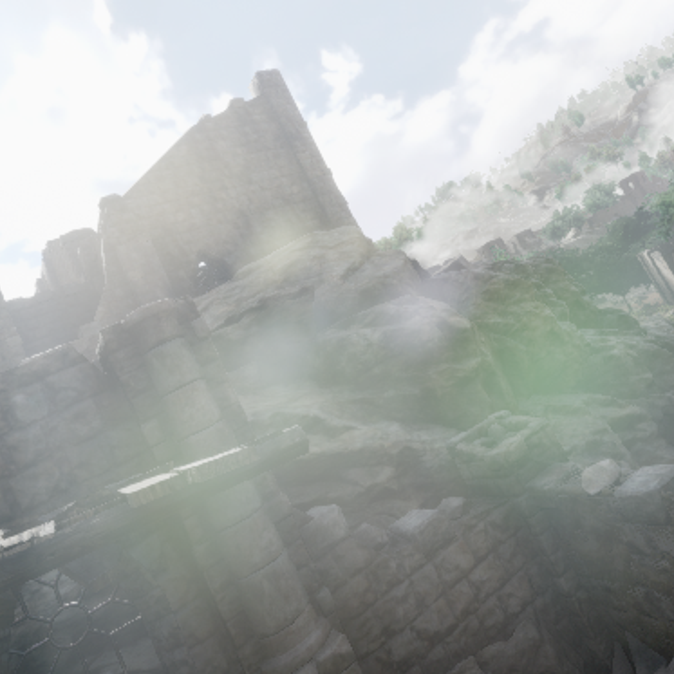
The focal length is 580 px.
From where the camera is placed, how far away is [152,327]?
25.3 feet

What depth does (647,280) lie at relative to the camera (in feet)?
237

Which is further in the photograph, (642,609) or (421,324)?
(421,324)

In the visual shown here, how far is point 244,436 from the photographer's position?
26.7 feet

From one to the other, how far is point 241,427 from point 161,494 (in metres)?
4.19

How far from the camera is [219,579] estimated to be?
7.62 meters

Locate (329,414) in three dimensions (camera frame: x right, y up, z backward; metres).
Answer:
(-0.16, -1.61, -12.80)

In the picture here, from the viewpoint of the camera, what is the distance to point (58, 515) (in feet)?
15.1

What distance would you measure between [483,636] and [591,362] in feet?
42.0

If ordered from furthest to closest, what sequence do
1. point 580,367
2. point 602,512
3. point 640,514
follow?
point 580,367
point 602,512
point 640,514

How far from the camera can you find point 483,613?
9169 mm

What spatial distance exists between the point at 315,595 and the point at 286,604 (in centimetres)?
62

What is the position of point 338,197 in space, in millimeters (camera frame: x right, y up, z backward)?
(72, 6661, -26740)

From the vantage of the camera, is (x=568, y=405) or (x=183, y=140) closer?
(x=568, y=405)

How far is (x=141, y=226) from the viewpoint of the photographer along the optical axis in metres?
22.2

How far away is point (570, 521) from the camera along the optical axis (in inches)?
364

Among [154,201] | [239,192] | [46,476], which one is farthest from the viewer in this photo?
[239,192]

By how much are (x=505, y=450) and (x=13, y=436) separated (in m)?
7.11

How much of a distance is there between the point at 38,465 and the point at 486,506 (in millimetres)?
6656

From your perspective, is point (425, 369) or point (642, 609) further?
point (425, 369)

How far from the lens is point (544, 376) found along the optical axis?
1822 centimetres

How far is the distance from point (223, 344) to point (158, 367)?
824cm

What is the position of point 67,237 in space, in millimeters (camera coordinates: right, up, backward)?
(-14026, 5286, -29788)
